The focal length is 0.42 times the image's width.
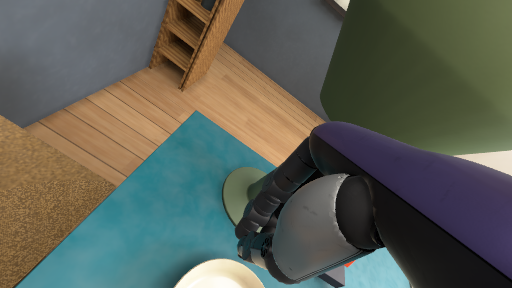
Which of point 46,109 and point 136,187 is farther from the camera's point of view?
point 46,109

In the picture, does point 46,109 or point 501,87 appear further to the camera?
point 46,109

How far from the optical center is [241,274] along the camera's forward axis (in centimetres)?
42.6

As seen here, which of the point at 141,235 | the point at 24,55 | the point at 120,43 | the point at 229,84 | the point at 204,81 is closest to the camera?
the point at 141,235

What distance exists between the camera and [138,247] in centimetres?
39.0

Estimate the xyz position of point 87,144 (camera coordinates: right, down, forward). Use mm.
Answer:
(-894, 3, 1205)

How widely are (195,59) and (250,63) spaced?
133.4cm

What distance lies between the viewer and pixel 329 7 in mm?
2316

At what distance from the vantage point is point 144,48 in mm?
1594

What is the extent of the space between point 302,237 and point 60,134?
1457 mm

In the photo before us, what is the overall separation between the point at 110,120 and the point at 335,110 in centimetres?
143.1

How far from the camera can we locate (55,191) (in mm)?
609

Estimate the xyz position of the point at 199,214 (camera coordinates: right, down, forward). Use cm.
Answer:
(-12.1, 15.0, 48.5)

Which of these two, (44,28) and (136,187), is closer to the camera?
(136,187)

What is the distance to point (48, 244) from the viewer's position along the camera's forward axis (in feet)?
1.77

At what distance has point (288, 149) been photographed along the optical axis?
2.20m

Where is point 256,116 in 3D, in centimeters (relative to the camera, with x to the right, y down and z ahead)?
(0.5, -27.1, 223.6)

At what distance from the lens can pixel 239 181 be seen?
58.0cm

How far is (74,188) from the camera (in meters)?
0.64

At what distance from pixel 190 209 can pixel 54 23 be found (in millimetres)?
985

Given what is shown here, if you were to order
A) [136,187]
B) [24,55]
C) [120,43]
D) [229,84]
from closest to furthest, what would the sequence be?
[136,187] < [24,55] < [120,43] < [229,84]

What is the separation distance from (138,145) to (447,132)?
1443mm

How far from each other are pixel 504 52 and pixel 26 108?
150.4cm
